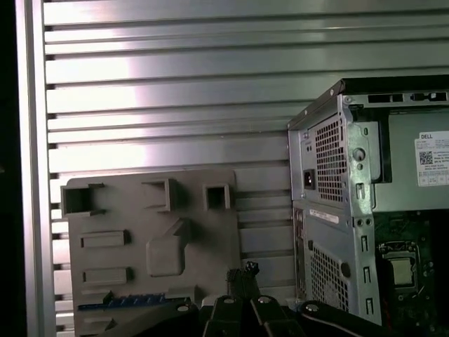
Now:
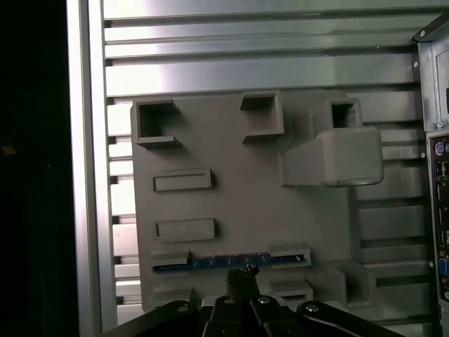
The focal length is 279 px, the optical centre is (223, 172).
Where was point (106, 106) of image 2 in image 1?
[49, 180]
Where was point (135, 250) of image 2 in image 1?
[70, 291]
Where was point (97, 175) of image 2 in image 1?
[42, 234]
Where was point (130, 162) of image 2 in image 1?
[67, 224]
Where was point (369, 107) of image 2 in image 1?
[251, 180]
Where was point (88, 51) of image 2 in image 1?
[35, 138]
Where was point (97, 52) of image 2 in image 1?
[42, 140]
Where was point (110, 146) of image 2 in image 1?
[52, 211]
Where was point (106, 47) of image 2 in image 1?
[50, 134]
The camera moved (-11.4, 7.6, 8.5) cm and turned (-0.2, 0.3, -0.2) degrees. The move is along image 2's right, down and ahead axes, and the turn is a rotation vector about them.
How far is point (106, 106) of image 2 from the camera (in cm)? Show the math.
In image 1: (49, 180)
Lens distortion: small
With the camera's turn undone = (49, 180) rotated by (0.2, -0.3, 0.2) degrees = (47, 178)
Shift in y = 178 − 106 = 72 px
Pixels from centre = 178 − 172 = 6 px
Depth = (focal length × move down − pixels from centre × move ahead) / shift = (279 × 7.6 − 6 × 8.5) / 72 = (2120.4 − 51) / 72 = 2069.4 / 72 = 28.7 cm
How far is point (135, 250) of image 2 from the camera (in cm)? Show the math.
In image 1: (70, 291)
Lens distortion: small
With the camera's turn undone = (70, 291) rotated by (0.2, -0.3, 0.2) degrees = (68, 290)
Shift in x = 68 − 135 = -67 px
Pixels from centre = 68 − 223 = -155 px
Depth = (focal length × move right − pixels from centre × move ahead) / shift = (279 × (-11.4) − (-155) × 8.5) / (-67) = (-3180.6 − (-1317.5)) / (-67) = -1863.1 / (-67) = 27.8 cm
